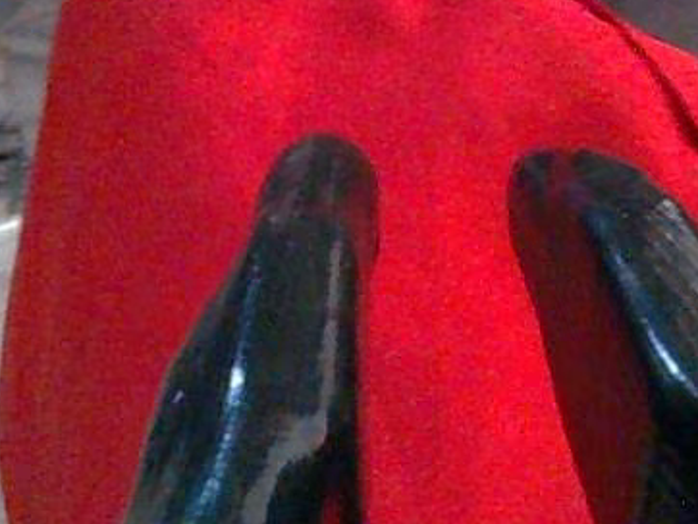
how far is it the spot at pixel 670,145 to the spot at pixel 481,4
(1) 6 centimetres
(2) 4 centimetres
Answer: (1)
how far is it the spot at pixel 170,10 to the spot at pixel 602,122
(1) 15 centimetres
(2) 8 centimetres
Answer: (1)
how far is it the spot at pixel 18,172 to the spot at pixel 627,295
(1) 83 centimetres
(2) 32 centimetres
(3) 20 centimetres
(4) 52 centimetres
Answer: (1)
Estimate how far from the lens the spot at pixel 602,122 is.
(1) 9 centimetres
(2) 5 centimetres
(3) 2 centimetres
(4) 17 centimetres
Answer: (4)
